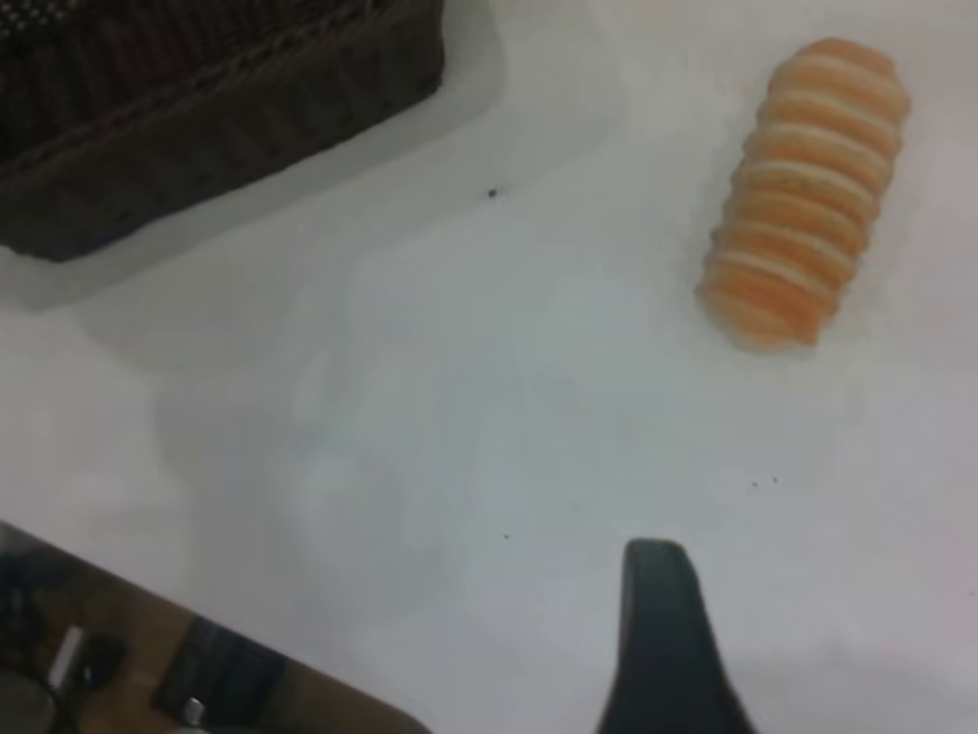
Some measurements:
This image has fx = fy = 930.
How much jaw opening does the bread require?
6.2 cm

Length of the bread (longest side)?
14.5 cm

